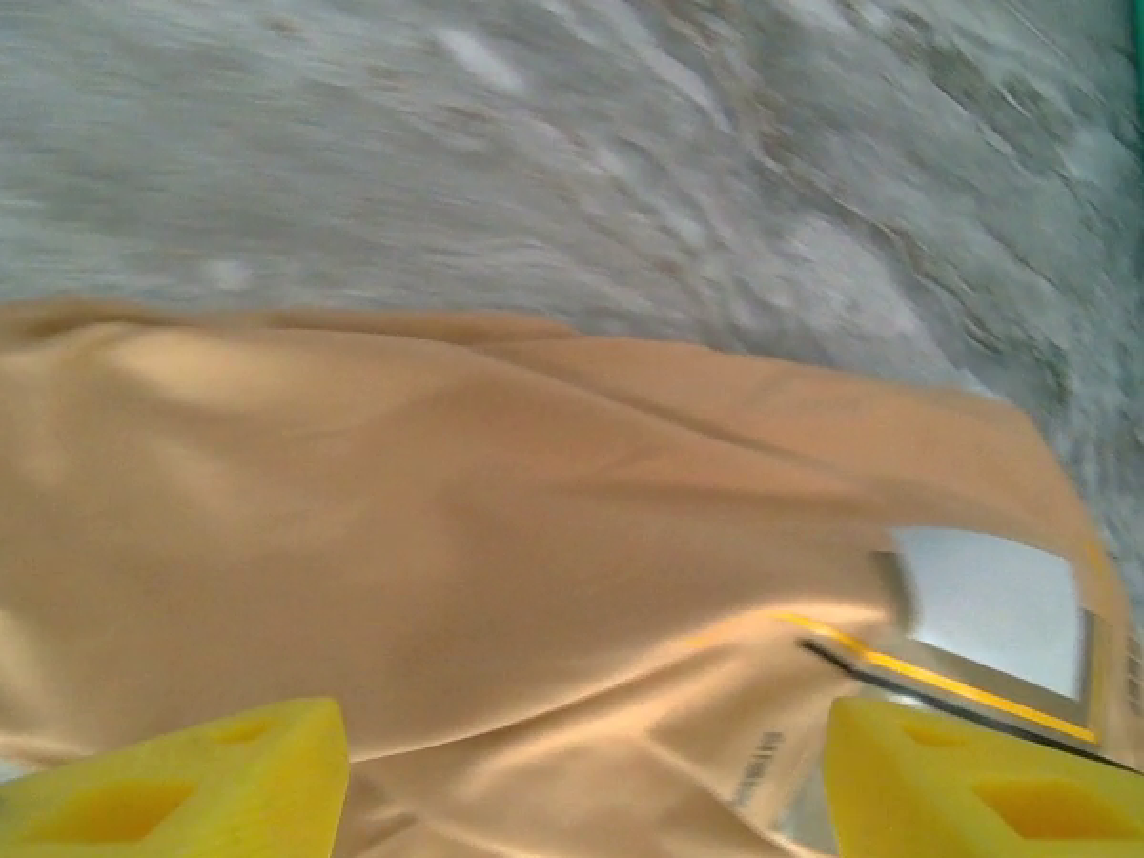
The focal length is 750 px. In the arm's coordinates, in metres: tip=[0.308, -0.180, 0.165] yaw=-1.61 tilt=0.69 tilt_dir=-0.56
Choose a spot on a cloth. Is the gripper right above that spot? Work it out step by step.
Cloth: pixel (536, 542)
Going straight down, the gripper lands at: (432, 653)
Offset right in the image ≈ 0.026 m
Offset up in the image ≈ 0.027 m
Image right, in the arm's axes = (cos(yaw), sin(yaw)) = (cos(-1.61), sin(-1.61)) = (-0.039, -0.999)
Image up, in the arm's axes = (-sin(yaw), cos(yaw)) = (0.999, -0.039)
Move = offset right × image right + offset up × image up = 0.026 × (-0.039, -0.999) + 0.027 × (0.999, -0.039) = (0.026, -0.027) m
New position = tip + move = (0.308, -0.180) + (0.026, -0.027) = (0.334, -0.207) m
Length of the move = √(0.026² + (-0.027)²) = 0.037 m
Lined up (within 0.02 m)? 0.037 ≥ 0.02, so no
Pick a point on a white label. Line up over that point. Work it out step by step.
White label: pixel (994, 599)
Going straight down, the gripper lands at: (432, 653)
Offset right in the image ≈ 0.147 m
Offset up in the image ≈ 0.012 m
Image right, in the arm's axes = (cos(yaw), sin(yaw)) = (cos(-1.61), sin(-1.61)) = (-0.039, -0.999)
Image up, in the arm's axes = (-sin(yaw), cos(yaw)) = (0.999, -0.039)
Move = offset right × image right + offset up × image up = 0.147 × (-0.039, -0.999) + 0.012 × (0.999, -0.039) = (0.006, -0.147) m
New position = tip + move = (0.308, -0.180) + (0.006, -0.147) = (0.314, -0.327) m
Length of the move = √(0.006² + (-0.147)²) = 0.147 m
Lined up before moving (within 0.02 m)? 0.147 ≥ 0.02, so no
